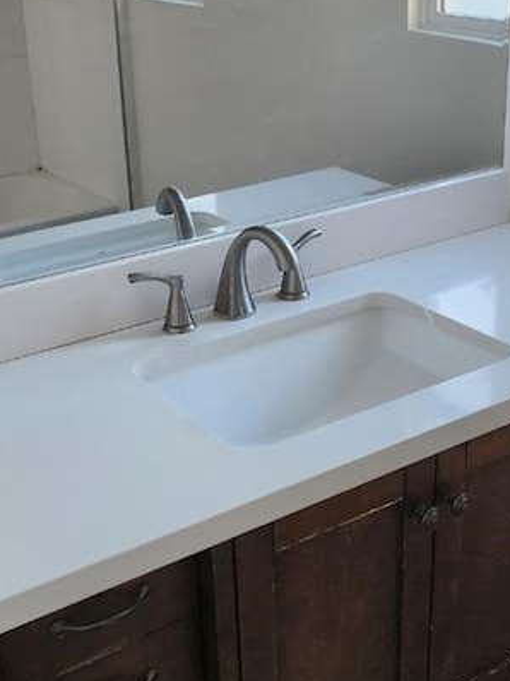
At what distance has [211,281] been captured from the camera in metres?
1.66

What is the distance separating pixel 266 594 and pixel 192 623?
93 millimetres

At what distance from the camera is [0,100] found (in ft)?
5.14

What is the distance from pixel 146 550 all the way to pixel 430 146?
114 centimetres

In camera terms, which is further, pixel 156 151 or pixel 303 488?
pixel 156 151

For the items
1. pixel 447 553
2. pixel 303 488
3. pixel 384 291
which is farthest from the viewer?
pixel 384 291

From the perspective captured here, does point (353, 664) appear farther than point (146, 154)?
No

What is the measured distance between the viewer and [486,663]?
1545 millimetres

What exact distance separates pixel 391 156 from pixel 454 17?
0.30 meters

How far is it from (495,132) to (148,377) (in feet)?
2.97

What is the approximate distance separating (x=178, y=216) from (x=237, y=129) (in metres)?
0.25

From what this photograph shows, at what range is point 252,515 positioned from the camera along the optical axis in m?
1.13

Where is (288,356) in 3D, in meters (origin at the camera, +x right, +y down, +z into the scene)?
(0.05, 0.02, 1.60)

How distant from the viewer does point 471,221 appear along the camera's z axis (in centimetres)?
195

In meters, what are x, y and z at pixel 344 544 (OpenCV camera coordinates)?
(0.11, 0.26, 1.28)

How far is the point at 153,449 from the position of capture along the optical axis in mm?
1231

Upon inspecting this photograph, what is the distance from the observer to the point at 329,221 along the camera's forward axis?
1.77 m

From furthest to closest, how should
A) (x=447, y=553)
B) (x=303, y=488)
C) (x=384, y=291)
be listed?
(x=384, y=291) → (x=447, y=553) → (x=303, y=488)

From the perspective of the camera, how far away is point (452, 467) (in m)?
1.34

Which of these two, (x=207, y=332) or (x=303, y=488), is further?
(x=207, y=332)

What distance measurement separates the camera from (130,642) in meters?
1.16

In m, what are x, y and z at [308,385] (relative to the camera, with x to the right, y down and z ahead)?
(0.09, 0.07, 1.63)

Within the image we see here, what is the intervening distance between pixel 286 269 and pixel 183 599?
609 millimetres
